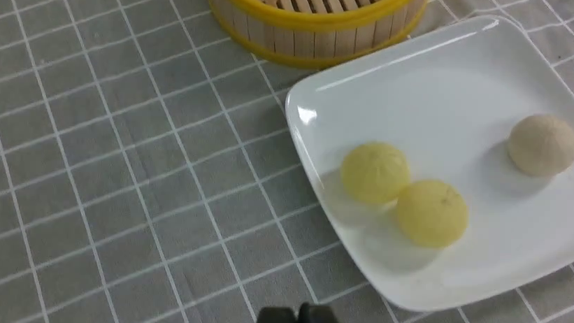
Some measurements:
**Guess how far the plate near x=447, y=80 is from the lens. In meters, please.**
That's 0.564 meters.

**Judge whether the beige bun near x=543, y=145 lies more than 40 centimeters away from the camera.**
Yes.

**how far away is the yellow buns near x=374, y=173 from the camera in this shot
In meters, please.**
Approximately 0.479 meters.

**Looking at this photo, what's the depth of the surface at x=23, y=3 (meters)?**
0.620 meters.

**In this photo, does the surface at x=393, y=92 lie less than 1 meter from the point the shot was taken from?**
Yes.

